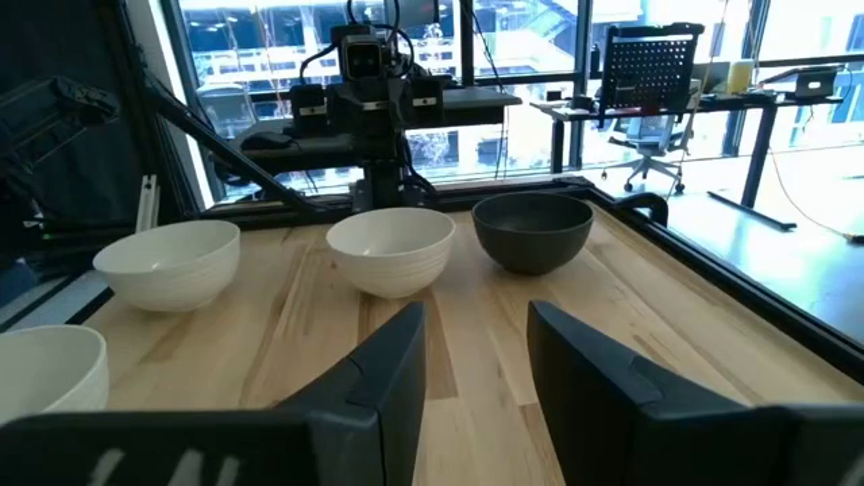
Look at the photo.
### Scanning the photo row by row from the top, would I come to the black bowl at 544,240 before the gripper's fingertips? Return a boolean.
true

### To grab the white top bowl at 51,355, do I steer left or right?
left

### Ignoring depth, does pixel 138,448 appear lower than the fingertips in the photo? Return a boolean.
true

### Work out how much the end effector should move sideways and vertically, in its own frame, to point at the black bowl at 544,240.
10.6 centimetres right; 11.6 centimetres down

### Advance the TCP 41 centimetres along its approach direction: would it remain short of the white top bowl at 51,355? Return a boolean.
false

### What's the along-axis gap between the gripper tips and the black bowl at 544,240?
approximately 37.0 centimetres

